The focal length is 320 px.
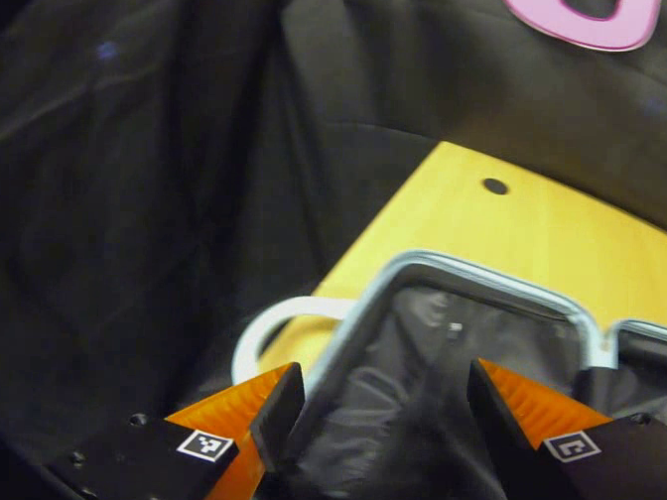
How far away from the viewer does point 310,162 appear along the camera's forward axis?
2.466ft

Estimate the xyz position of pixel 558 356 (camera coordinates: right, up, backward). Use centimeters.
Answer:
(20.3, -11.7, -22.5)

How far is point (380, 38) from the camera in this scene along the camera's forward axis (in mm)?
509

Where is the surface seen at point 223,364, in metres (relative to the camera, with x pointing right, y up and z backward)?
(-0.327, -0.368, -0.824)

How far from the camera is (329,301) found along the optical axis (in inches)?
11.17

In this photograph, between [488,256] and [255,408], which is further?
[488,256]

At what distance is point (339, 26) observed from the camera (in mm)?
504

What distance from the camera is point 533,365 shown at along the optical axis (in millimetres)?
228

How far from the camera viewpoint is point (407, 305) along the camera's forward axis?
29.5 centimetres

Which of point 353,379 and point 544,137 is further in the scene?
point 544,137

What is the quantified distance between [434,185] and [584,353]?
0.401 meters

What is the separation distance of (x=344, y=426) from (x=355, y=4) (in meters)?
0.757

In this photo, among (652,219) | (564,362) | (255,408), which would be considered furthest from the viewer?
(652,219)

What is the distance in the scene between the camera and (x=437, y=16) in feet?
1.377

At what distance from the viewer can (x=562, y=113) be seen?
43.1 centimetres

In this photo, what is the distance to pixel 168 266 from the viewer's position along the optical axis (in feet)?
1.849

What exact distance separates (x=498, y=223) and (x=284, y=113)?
1.714 feet

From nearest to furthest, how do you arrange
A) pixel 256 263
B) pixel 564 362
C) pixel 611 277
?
pixel 564 362
pixel 611 277
pixel 256 263

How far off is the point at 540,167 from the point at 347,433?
65.1 cm

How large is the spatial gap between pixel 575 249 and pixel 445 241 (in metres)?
0.230

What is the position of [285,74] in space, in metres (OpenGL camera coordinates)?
(-0.121, 0.423, -0.586)

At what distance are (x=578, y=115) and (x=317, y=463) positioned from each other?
69.8cm

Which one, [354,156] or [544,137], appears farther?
[354,156]
